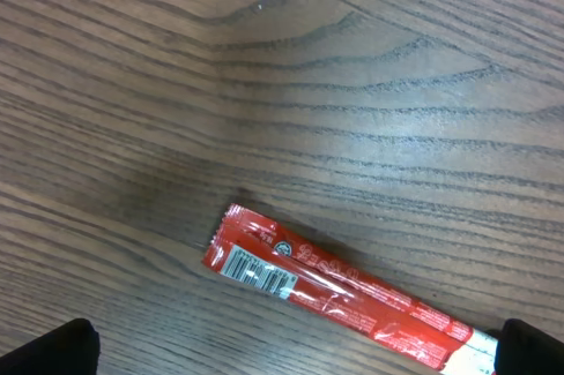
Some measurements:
left/right shift for the red stick packet at pixel x=242, y=259: left: 2.1 centimeters
the red stick packet at pixel x=242, y=259 distance along gripper axis: 7.1 centimeters
